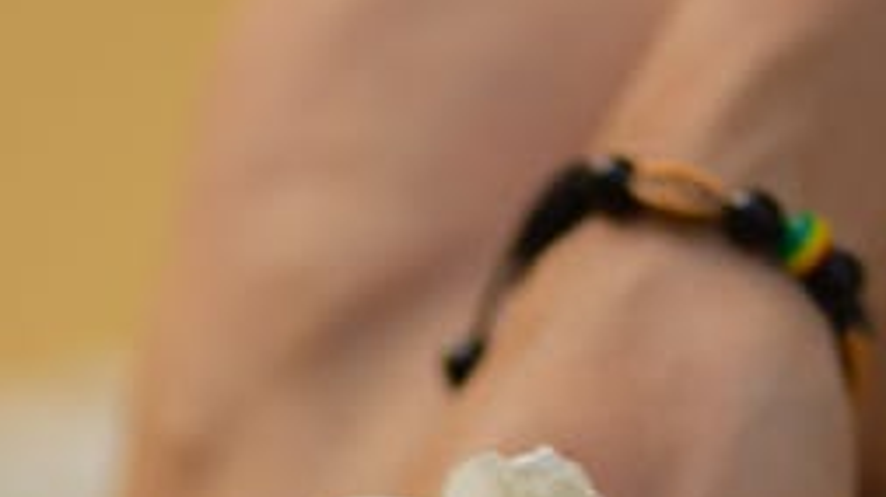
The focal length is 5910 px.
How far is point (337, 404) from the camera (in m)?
0.994
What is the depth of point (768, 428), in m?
0.914
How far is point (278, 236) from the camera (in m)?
1.011
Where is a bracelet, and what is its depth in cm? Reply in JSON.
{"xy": [681, 208], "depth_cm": 93.6}
